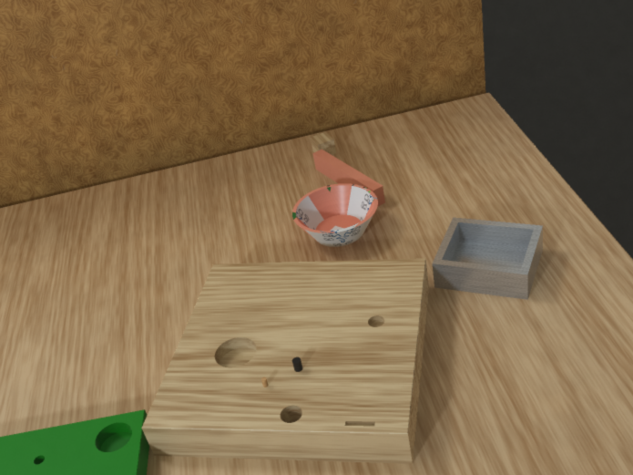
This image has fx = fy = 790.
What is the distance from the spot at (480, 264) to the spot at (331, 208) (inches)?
8
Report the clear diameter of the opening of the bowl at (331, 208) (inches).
3
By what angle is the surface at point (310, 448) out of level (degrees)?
90
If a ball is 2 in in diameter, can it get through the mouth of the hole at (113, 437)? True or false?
false
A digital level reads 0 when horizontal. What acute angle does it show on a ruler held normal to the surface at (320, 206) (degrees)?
31
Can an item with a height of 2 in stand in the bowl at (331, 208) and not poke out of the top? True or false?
false
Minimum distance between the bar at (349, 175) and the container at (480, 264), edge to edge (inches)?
4
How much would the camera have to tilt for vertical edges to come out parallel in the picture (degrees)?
35
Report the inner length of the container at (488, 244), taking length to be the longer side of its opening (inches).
3
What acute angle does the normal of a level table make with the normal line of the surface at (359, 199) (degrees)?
60
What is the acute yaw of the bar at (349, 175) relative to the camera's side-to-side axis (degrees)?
56
